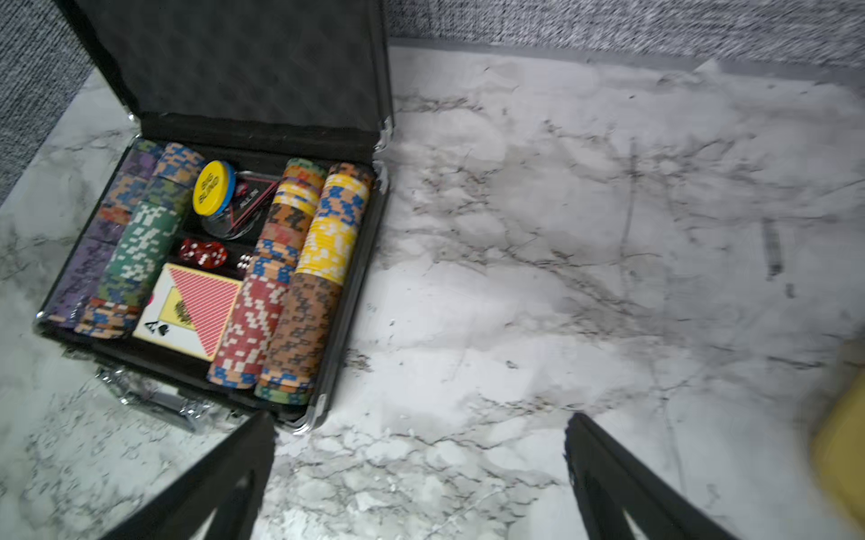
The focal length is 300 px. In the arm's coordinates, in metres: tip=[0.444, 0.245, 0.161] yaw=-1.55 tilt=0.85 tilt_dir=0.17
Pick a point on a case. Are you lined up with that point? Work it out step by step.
Case: at (244, 60)
Going straight down, the gripper lands at: (457, 411)
Offset right in the picture ≈ -0.163 m
Offset up in the picture ≈ 0.253 m
Picture right, in the arm's axes = (cos(yaw), sin(yaw)) = (cos(-1.55), sin(-1.55)) = (0.021, -1.000)
Picture up, in the arm's axes = (-sin(yaw), cos(yaw)) = (1.000, 0.021)
Move = offset right × picture right + offset up × picture up = -0.163 × (0.021, -1.000) + 0.253 × (1.000, 0.021) = (0.250, 0.168) m
Goal = tip + move = (0.444, 0.245) + (0.250, 0.168) = (0.694, 0.413) m
Length of the move = √(0.250² + 0.168²) = 0.301 m
Lined up (within 0.02 m)? 0.301 ≥ 0.02, so no
